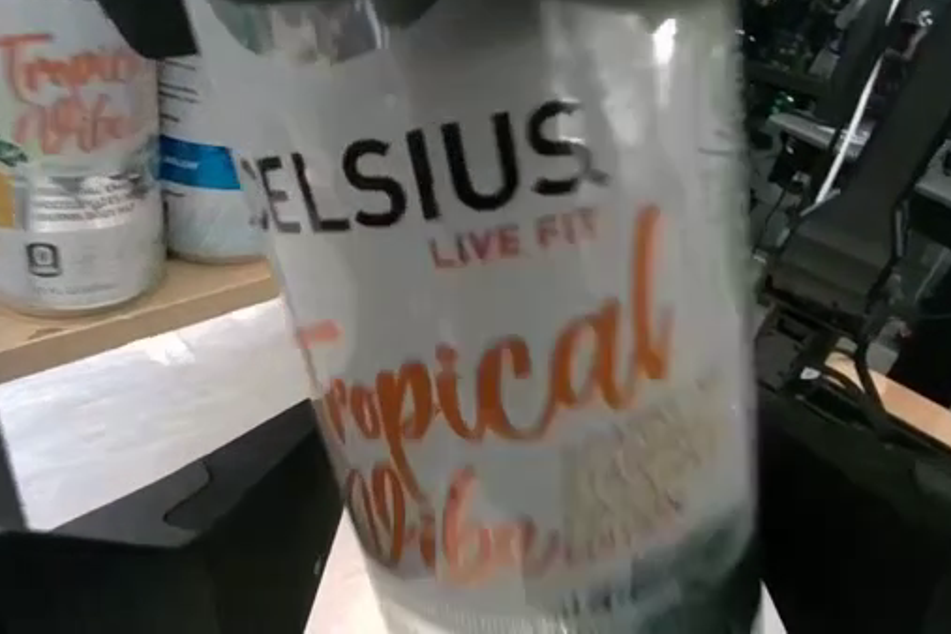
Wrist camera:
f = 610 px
What translation, sideways and vertical only, points the jaws at the canned beverage at (513, 316) (cm)? -> left 0.6 centimeters and up 3.5 centimeters
